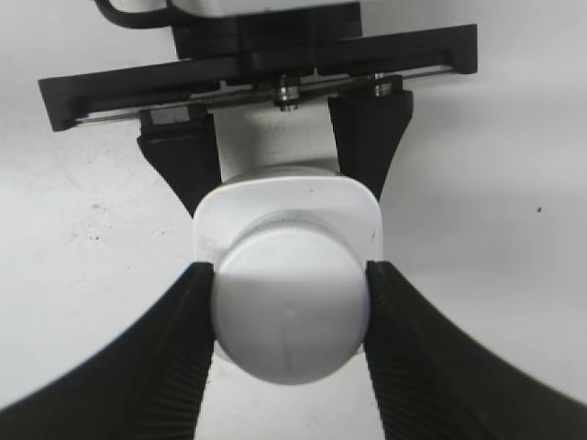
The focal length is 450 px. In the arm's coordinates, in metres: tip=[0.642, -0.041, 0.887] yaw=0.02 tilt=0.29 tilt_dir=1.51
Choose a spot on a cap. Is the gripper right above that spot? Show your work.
Cap: pixel (289, 315)
Where the gripper would land: (291, 297)
Error right in the picture ≈ -0.002 m
Error up in the picture ≈ 0.005 m, ignoring height (the point only appears below the landing spot because of the viewpoint)
Picture right, in the arm's axes = (cos(yaw), sin(yaw)) = (cos(0.02), sin(0.02)) = (1.000, 0.020)
Picture up, in the arm's axes = (-sin(yaw), cos(yaw)) = (-0.020, 1.000)
Move = error right · picture right + error up · picture up = -0.002 · (1.000, 0.020) + 0.005 · (-0.020, 1.000) = (-0.002, 0.005) m
Target = tip + move = (0.642, -0.041) + (-0.002, 0.005) = (0.640, -0.036) m
Distance to move = √((-0.002)² + 0.005²) = 0.005 m
Lined up (within 0.02 m)? 0.005 < 0.02, so yes
